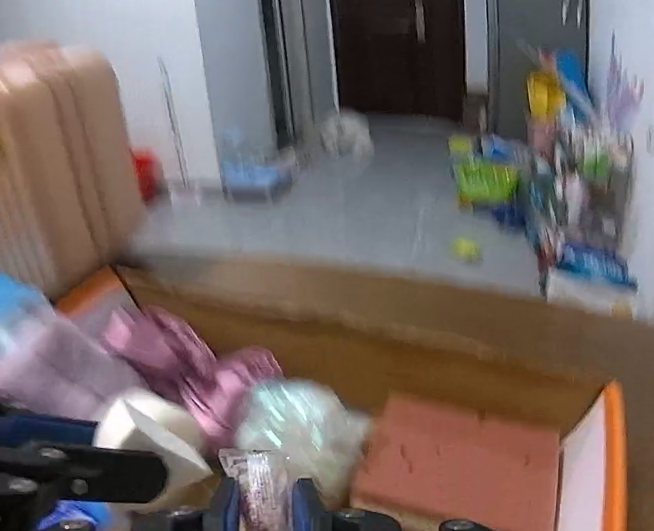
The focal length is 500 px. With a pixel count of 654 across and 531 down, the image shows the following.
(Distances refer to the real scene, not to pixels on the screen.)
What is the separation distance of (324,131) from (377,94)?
1.037m

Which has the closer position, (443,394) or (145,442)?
(145,442)

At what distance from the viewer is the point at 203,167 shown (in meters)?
2.818

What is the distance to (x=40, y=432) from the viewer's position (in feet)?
0.506

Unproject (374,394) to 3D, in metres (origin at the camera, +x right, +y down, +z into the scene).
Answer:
(0.029, 0.075, 0.285)

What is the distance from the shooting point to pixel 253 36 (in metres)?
3.027

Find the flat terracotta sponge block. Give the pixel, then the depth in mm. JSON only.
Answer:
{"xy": [459, 473], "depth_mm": 223}

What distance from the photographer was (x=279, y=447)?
22.4 centimetres

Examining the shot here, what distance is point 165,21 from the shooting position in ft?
7.868

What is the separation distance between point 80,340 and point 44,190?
0.196 m

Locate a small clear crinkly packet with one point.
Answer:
(261,489)

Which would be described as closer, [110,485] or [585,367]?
[110,485]

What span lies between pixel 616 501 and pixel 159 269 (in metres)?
0.452

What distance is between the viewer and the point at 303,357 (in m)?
0.299

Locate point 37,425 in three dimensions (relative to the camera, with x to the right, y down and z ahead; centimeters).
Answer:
(-10.6, 5.5, 15.4)

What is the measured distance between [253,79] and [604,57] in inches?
82.61

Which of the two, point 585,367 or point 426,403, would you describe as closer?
point 426,403

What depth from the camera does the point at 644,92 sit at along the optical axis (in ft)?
4.592

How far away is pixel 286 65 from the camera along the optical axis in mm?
3550
